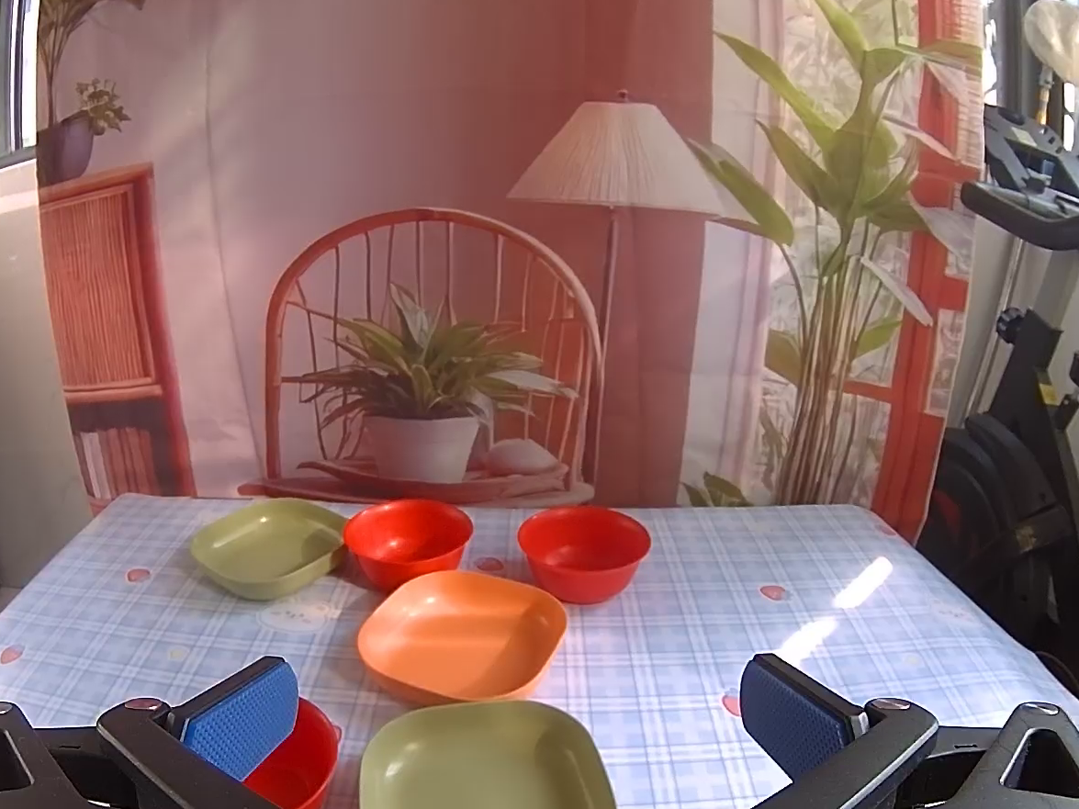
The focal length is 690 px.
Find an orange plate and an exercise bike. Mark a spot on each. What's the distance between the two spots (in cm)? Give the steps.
Orange plate: at (462, 634), depth ≈ 55.1 cm
Exercise bike: at (1037, 409), depth ≈ 74.0 cm
Difference across the image ≈ 78.9 cm
Depth difference = 74.0 − 55.1 = 18.9 cm
Distance = √(difference across the image² + depth difference²) = √(78.9² + 18.9²) = 81.1 cm
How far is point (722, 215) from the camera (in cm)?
71.5
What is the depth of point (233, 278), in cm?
74.2
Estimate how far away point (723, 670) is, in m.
0.51
